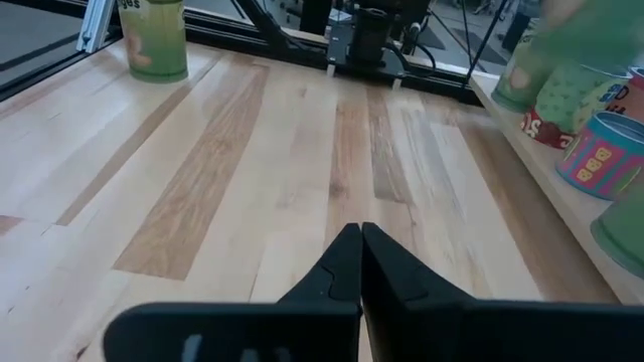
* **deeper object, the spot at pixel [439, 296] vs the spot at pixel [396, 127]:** the spot at pixel [396, 127]
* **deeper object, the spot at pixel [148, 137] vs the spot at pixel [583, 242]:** the spot at pixel [148, 137]
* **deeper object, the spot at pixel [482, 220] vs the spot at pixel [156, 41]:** the spot at pixel [156, 41]
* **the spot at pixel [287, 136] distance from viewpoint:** 36.4 centimetres
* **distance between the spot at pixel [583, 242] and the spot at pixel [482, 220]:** 7.9 centimetres
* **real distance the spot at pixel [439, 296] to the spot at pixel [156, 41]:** 41.2 centimetres
